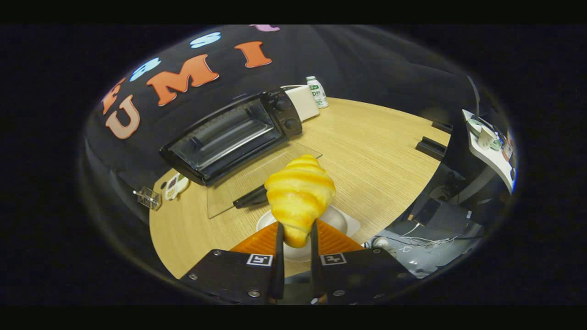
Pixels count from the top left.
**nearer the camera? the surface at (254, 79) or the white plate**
The white plate.

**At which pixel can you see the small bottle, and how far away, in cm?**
(317, 92), 52.3 cm

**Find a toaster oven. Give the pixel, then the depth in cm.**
(229, 135), 45.2 cm

